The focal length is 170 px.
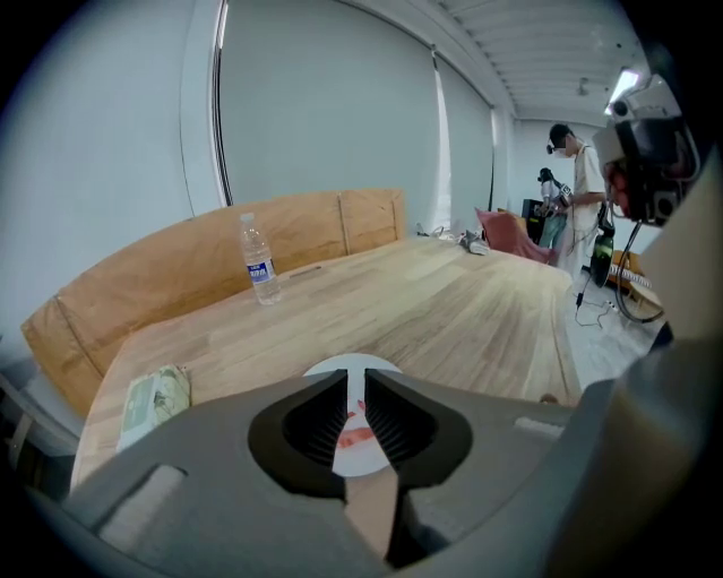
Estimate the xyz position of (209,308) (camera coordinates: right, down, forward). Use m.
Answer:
(-0.475, 0.062, 0.430)

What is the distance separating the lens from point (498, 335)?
253 millimetres

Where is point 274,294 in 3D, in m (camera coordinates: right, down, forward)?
(-0.232, 0.015, 0.426)

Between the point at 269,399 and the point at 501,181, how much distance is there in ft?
12.974

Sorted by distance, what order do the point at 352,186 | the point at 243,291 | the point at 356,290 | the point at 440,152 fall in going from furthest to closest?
the point at 440,152
the point at 352,186
the point at 243,291
the point at 356,290

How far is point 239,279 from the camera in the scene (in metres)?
0.535

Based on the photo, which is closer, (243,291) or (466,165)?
(243,291)

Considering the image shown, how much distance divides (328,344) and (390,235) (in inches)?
30.54

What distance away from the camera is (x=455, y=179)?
1.573 metres

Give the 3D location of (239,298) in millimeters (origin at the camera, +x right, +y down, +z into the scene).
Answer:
(-384, 29, 470)

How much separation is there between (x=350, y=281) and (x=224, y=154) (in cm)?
78.5

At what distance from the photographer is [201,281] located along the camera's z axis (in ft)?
1.495

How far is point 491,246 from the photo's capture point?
4.449 ft

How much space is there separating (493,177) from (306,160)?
11.094ft

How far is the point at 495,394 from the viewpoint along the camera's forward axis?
0.552 feet

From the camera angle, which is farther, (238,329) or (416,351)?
(238,329)

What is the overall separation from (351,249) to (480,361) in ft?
2.242

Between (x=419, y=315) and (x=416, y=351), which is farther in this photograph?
(x=419, y=315)

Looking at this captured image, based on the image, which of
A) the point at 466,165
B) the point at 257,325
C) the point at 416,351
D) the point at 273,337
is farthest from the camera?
the point at 466,165

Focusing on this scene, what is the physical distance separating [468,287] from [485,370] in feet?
0.833

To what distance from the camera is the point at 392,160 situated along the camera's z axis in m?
1.043

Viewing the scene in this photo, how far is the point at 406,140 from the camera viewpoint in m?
1.046

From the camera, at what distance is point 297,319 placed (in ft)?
1.174
